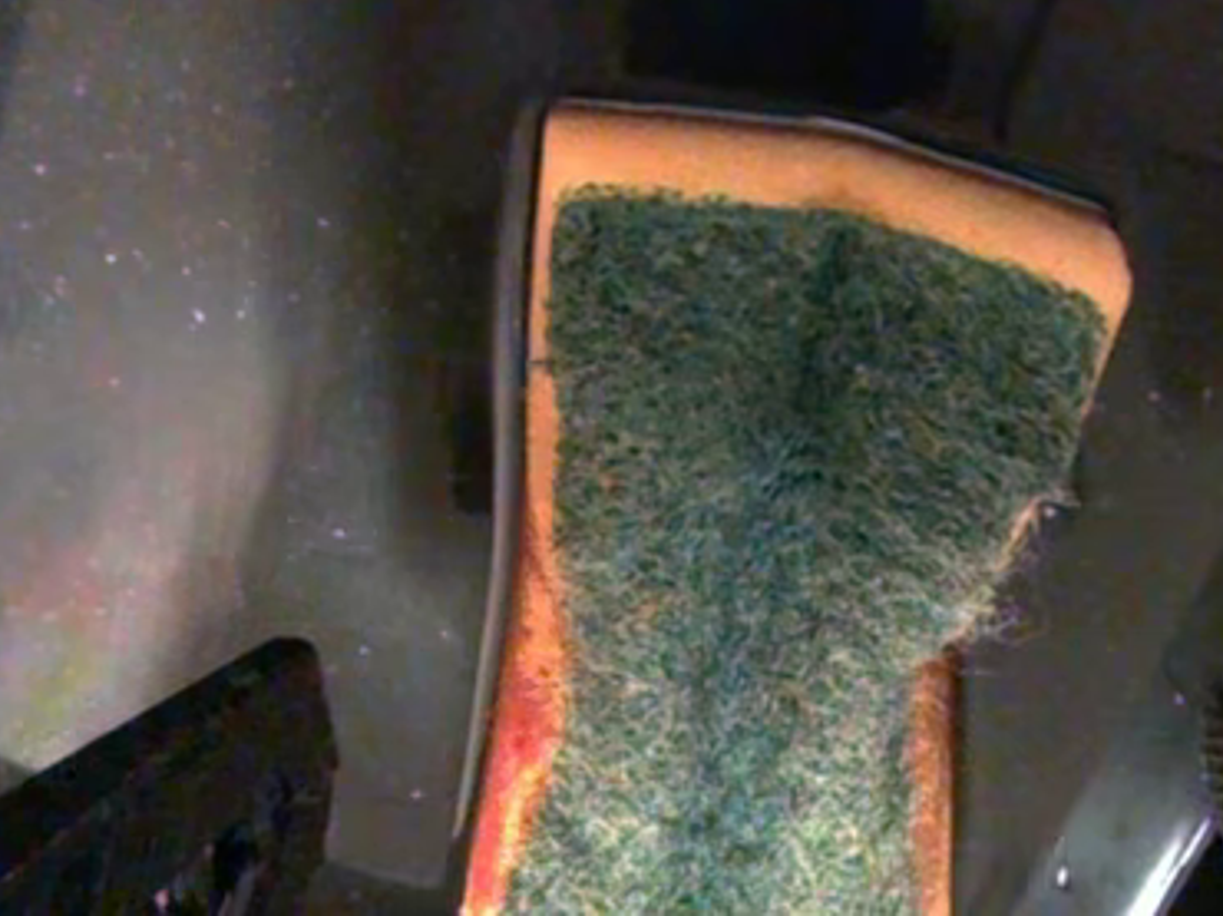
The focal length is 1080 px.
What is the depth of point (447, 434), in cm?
12.4
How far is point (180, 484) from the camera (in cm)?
12.6
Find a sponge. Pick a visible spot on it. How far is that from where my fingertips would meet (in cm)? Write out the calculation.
Where the fingertips would meet: pixel (760, 704), depth: about 9.5 cm
Sponge: pixel (824, 305), depth: about 10.1 cm
Ahead = object depth - fingertip depth = 10.1 - 9.5 = 0.6 cm
Right of the fingertips: about 0.6 cm
Down from the fingertips: about -3.5 cm
Distance = sqrt(ahead^2 + right^2 + down^2) = sqrt(0.6^2 + 0.6^2 + (-3.5)^2) = 3.6 cm
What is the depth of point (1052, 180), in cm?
11.7
